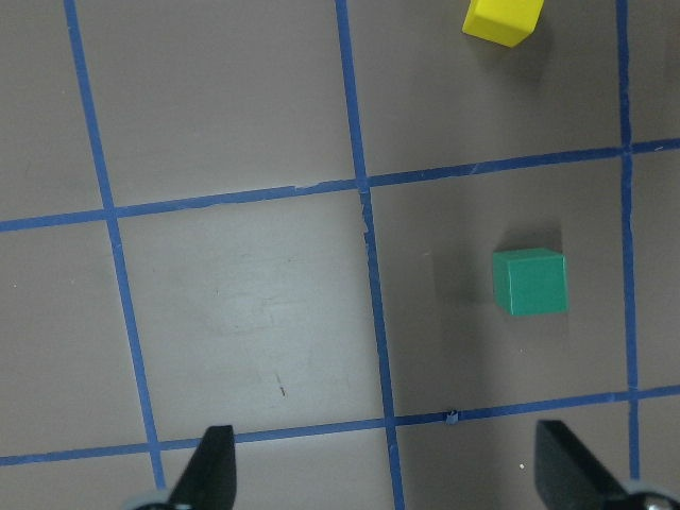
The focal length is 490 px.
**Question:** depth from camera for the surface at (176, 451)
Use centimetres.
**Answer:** It's 50.0 centimeters away.

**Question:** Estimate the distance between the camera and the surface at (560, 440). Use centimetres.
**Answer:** Somewhere near 13.0 centimeters.

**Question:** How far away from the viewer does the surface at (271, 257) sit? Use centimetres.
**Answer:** 46.8 centimeters, roughly.

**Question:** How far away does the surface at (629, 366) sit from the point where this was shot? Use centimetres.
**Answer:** It's roughly 48.0 centimeters from the lens.

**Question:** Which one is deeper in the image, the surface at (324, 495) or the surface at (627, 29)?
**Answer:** Probably the surface at (324, 495).

